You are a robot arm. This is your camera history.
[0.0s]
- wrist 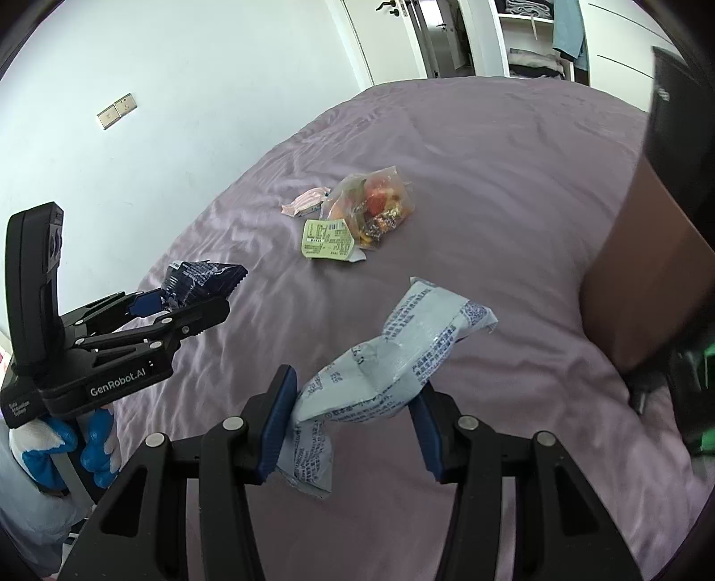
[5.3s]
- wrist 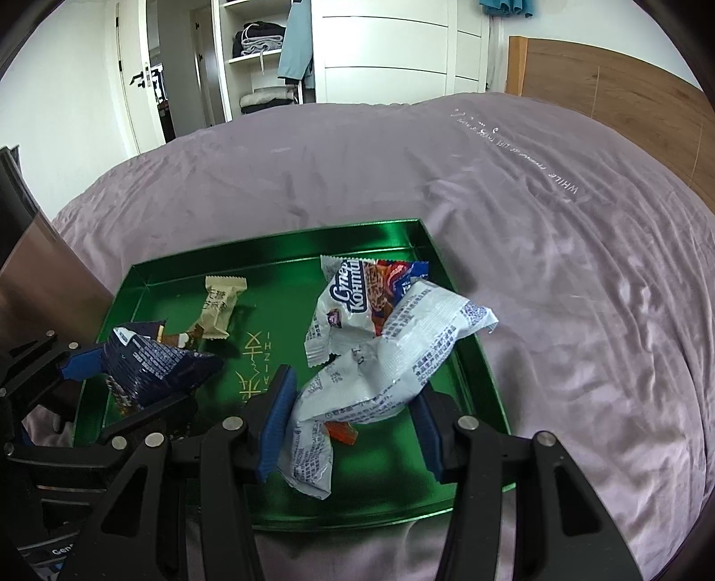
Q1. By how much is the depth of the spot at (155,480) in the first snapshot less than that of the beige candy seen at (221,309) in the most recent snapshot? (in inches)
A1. 5.7 in

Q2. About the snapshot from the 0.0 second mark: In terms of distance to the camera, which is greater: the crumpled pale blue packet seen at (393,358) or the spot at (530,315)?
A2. The spot at (530,315)

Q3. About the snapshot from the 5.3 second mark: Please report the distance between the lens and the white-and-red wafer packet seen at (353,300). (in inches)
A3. 6.5 in

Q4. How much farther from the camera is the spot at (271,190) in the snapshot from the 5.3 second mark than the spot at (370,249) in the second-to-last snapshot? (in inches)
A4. 2.1 in

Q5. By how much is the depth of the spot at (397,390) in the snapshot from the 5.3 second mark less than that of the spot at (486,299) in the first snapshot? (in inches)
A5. 4.3 in

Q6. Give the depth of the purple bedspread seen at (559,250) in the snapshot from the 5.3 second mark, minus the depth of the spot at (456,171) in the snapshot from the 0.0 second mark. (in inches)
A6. -3.0 in

